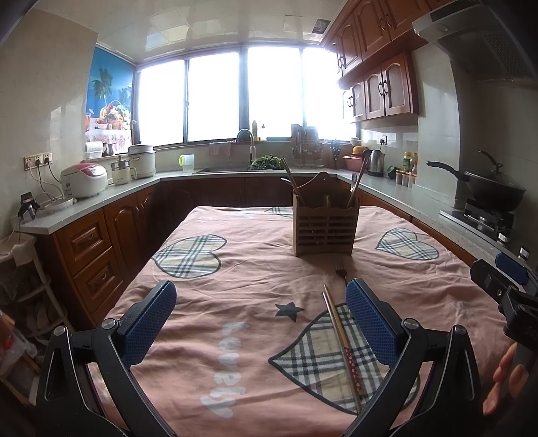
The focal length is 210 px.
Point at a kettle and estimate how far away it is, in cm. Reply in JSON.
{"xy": [376, 161], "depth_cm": 147.0}
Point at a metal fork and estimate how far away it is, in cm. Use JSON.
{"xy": [339, 263], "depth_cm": 42.4}
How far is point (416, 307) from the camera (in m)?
0.259
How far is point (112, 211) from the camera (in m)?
0.976
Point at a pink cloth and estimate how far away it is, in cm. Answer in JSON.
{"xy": [206, 373], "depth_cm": 18.9}
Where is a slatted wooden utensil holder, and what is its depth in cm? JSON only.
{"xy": [325, 228], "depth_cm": 44.1}
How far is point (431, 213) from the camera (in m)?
0.575
